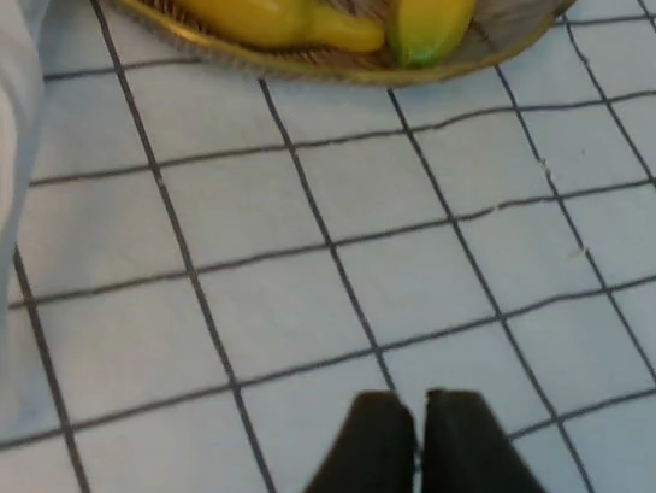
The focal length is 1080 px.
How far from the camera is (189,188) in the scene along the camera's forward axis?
0.336 metres

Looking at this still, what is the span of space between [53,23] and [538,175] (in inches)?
6.71

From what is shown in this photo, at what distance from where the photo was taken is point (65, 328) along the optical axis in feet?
0.994

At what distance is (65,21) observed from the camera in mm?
351

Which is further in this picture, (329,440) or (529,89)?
(529,89)

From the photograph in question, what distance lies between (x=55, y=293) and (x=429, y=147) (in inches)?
5.33

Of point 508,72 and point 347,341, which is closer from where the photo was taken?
point 347,341

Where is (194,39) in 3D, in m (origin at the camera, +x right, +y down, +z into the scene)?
(-0.039, -0.061, 0.320)

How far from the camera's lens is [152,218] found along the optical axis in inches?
12.89

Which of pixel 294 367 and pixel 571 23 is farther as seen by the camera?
pixel 571 23

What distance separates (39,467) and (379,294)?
111 mm

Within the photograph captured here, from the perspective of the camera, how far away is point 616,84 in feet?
1.357

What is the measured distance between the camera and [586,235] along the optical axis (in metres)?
0.374

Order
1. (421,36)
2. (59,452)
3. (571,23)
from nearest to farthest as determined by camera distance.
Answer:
(59,452)
(421,36)
(571,23)

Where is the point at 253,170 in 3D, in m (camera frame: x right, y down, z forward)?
(-0.024, -0.024, 0.345)

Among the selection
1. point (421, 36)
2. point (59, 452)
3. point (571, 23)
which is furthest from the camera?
point (571, 23)

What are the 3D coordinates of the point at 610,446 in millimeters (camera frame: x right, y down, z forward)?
(88, 62, 337)

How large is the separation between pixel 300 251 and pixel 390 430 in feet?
0.762

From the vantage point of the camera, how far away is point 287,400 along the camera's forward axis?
0.312 m

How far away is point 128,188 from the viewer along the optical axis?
12.98 inches

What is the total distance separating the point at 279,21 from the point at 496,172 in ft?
0.304

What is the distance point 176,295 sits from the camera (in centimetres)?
31.8

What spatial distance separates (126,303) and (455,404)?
0.213 meters
